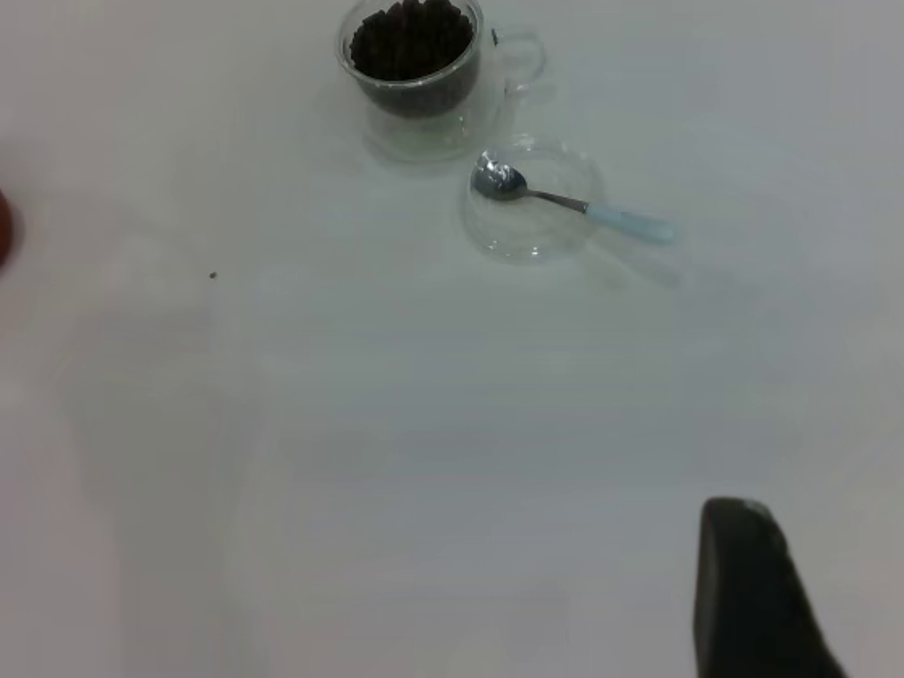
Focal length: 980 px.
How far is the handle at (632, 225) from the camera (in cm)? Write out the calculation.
Physical size ≈ 5.3 cm
Edge pixels: (586, 214), (672, 235)
Apparent size = sqrt((672 - 586)^2 + (235 - 214)^2) = 89 px
Distance = focal length * physical size / apparent size = 980 * 5.3 / 89 = 58.4 cm
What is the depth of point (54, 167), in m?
0.64
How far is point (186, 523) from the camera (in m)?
0.50
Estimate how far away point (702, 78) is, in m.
0.62
